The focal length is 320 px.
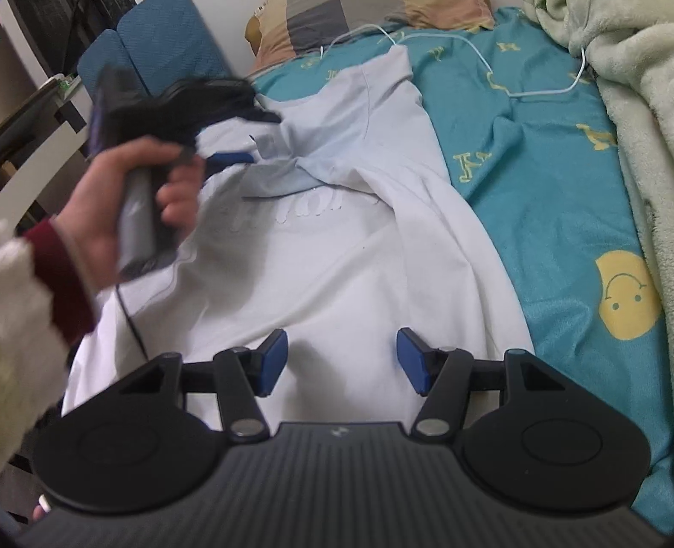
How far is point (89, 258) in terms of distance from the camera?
0.526ft

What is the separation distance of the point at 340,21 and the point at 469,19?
0.347 metres

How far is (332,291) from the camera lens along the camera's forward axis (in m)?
0.196

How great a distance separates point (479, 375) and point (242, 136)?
0.449m

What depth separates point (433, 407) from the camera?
0.064 metres

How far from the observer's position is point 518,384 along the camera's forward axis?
0.068m

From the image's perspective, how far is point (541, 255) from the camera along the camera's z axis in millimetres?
190

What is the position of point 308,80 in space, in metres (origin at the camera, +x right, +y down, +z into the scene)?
(-0.058, -0.384, 0.546)

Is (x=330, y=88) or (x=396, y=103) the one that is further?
(x=330, y=88)

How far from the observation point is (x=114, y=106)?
0.561 feet

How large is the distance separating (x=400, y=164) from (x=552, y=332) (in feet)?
0.569

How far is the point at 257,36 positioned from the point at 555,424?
119.0 cm

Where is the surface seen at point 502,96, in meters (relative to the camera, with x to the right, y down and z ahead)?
(0.214, -0.228, 0.321)

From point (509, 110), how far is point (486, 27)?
463 mm

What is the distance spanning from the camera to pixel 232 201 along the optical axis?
0.323 meters

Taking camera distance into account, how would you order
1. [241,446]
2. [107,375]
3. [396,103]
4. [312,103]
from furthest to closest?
[312,103]
[396,103]
[107,375]
[241,446]

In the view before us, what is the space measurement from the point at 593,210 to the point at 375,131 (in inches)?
8.71

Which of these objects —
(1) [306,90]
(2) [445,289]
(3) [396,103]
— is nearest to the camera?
(2) [445,289]

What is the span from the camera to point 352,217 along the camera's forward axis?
255 mm

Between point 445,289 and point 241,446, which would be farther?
point 445,289

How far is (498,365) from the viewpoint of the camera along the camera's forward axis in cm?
8.4

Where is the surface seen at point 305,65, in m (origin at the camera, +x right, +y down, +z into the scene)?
(-0.076, -0.489, 0.630)
